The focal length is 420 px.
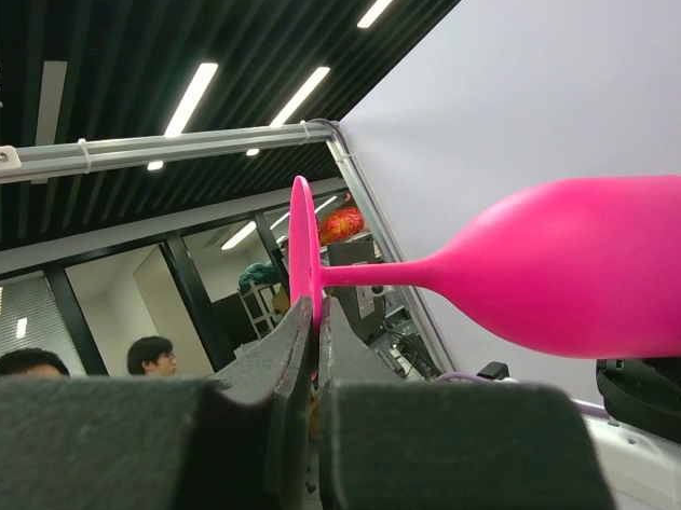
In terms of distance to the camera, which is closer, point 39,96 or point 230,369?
point 230,369

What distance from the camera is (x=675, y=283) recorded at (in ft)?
0.40

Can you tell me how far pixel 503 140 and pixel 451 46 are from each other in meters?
0.18

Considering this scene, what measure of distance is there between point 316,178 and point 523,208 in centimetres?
489.3

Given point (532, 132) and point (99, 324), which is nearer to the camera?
point (532, 132)

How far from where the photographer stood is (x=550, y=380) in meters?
0.72

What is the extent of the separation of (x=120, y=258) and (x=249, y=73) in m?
2.43

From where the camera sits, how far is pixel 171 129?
2.71 metres

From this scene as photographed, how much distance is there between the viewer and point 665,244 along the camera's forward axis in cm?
12.4

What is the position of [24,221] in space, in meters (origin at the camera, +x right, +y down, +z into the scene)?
(-2.506, -0.265, 3.269)

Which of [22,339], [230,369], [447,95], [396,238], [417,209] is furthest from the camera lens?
[22,339]

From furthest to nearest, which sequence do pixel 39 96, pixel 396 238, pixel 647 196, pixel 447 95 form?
pixel 39 96 > pixel 396 238 > pixel 447 95 > pixel 647 196

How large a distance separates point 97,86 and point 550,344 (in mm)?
2641

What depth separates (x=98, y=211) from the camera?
3599 mm

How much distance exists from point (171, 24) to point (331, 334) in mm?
2409

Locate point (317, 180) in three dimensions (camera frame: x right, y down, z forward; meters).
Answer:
(-0.264, -0.867, 4.895)

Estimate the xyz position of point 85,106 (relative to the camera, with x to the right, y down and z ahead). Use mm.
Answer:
(-1413, -826, 2290)

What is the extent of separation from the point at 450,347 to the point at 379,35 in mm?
2717

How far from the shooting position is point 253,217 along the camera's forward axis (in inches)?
183.97

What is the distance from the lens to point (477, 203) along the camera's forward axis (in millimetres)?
726

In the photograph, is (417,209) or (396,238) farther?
(396,238)

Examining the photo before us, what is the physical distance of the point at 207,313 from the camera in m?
4.15

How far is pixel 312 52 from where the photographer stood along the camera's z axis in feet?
9.02
